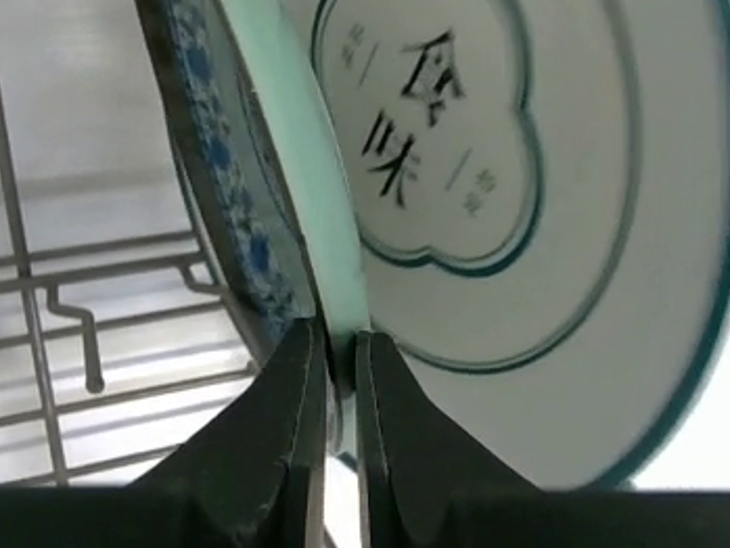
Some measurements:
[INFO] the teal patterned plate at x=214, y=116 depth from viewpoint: 7.8 inches
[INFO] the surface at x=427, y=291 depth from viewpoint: 8.6 inches
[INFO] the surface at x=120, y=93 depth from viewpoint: 11.7 inches
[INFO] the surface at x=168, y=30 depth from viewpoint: 8.0 inches
